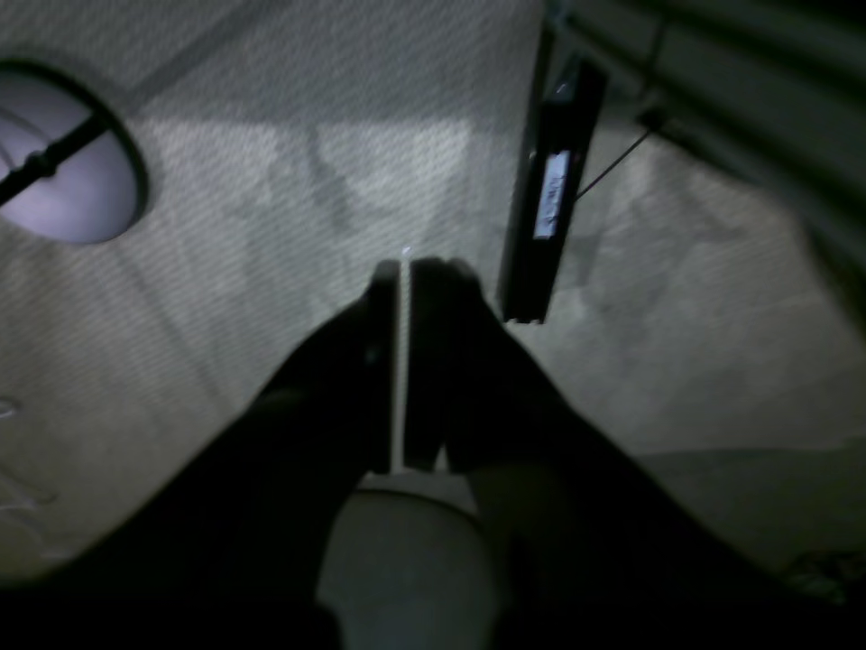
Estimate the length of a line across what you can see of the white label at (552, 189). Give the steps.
Actual span ≈ 10.5 cm
Edge pixels: (543, 238), (559, 153)
Apparent span = sqrt((559 - 543)^2 + (238 - 153)^2) = 86 px
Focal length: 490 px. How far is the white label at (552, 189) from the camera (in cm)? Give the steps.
Depth = focal length * actual span / apparent span = 490 * 10.5 / 86 = 59.8 cm
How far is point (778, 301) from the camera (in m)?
0.703
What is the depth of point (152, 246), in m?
0.699
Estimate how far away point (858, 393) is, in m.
0.801
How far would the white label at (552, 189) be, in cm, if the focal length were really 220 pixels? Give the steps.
Depth = focal length * actual span / apparent span = 220 * 10.5 / 86 = 26.9 cm
